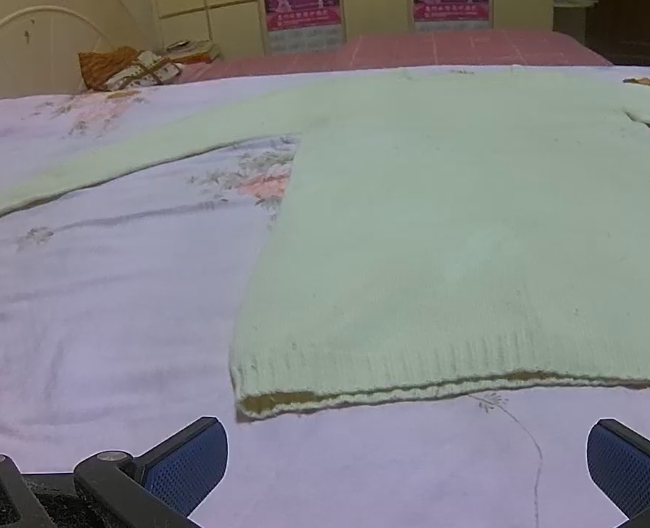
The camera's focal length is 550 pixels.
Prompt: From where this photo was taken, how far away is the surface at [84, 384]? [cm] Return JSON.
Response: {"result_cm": 35.1}

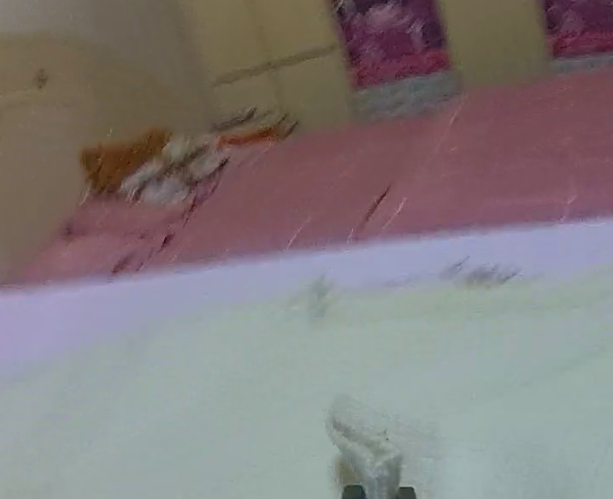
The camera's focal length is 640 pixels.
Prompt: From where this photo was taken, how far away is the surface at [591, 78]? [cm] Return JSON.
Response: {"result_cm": 166.0}

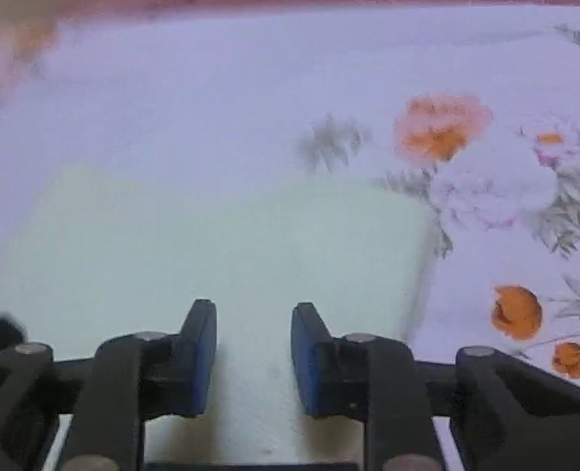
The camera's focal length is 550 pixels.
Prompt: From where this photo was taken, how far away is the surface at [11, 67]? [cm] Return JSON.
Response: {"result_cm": 48.5}

